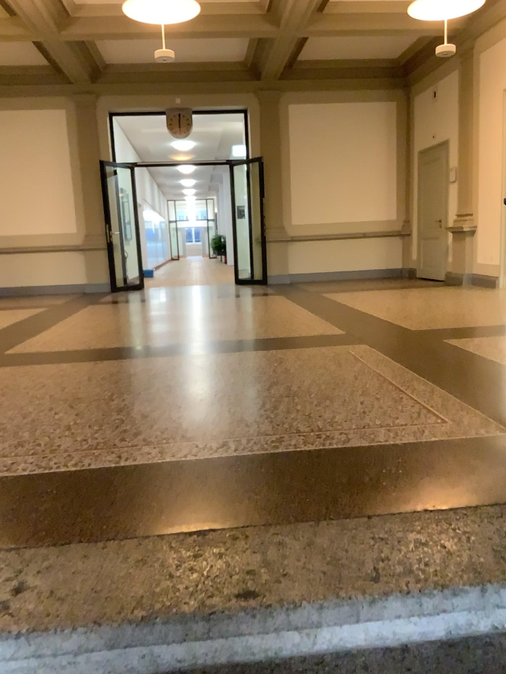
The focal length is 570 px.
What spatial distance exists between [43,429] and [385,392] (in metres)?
1.65

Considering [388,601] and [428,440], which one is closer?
[388,601]

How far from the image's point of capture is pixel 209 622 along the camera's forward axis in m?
1.25

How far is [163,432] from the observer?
7.88 feet

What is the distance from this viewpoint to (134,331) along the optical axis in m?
4.86

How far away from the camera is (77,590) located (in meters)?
1.34

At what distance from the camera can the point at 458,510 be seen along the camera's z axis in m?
1.66

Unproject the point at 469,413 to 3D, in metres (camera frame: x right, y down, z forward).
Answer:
(0.94, 0.34, 2.51)

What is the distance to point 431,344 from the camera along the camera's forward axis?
3939mm

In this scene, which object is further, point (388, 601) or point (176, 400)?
point (176, 400)

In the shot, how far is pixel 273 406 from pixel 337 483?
0.91m

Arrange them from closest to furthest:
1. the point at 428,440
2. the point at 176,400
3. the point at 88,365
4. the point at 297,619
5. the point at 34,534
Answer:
the point at 297,619 < the point at 34,534 < the point at 428,440 < the point at 176,400 < the point at 88,365

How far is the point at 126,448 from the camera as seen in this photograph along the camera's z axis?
2234 millimetres

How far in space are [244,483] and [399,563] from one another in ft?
2.04

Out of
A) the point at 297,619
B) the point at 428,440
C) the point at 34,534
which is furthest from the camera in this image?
the point at 428,440

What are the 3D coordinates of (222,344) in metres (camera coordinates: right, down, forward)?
(-0.23, 0.06, 4.27)

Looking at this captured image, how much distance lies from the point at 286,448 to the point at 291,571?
0.80 meters

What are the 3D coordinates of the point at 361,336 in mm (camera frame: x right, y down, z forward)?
(822, -5, 4331)

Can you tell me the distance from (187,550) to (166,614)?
0.24m

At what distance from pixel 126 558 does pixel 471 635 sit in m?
0.85

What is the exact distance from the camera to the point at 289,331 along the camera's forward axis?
466cm

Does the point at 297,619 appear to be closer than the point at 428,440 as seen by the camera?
Yes

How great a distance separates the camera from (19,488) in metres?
1.90
